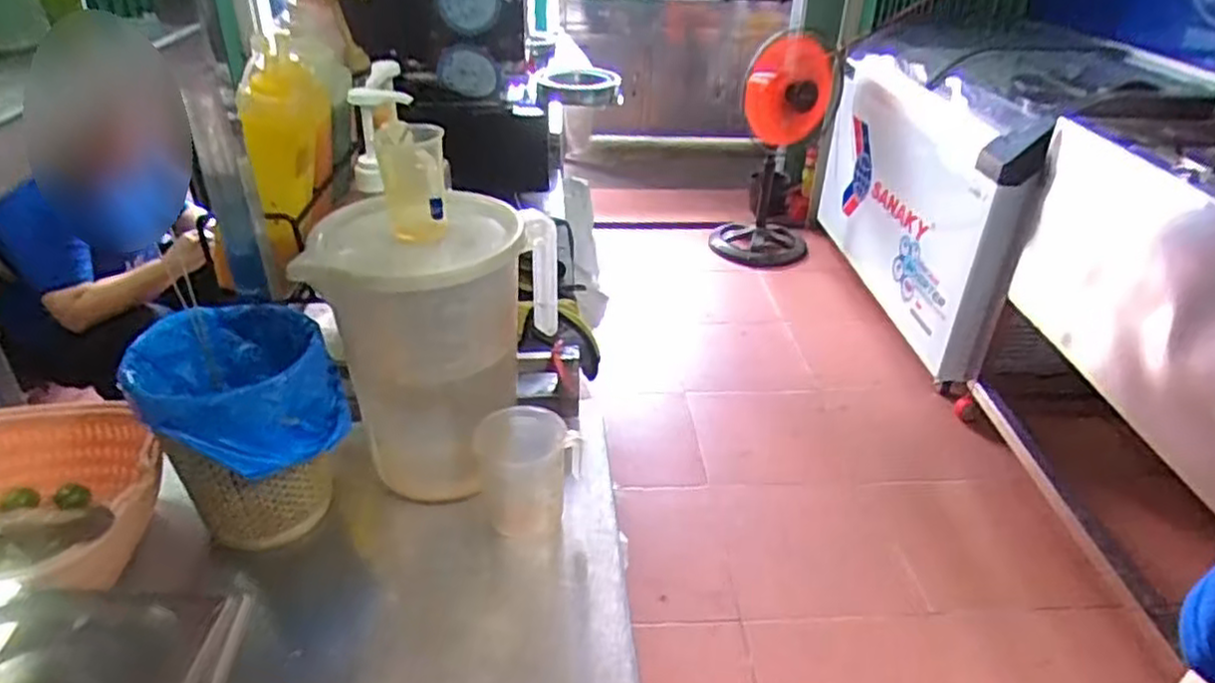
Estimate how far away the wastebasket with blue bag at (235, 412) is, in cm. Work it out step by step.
Edge pixels: (170, 314), (306, 532)
True span ≈ 22.0 cm
Apparent span = sqrt((306 - 170)^2 + (532 - 314)^2) = 257 px
Focal length ≈ 740 px
Distance = focal length * true span / apparent span = 740 * 22.0 / 257 = 63.3 cm
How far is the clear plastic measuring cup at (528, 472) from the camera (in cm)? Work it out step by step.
Edge pixels: (527, 405), (527, 539)
True span ≈ 12.1 cm
Apparent span = 539 - 405 = 134 px
Distance = focal length * true span / apparent span = 740 * 12.1 / 134 = 66.8 cm
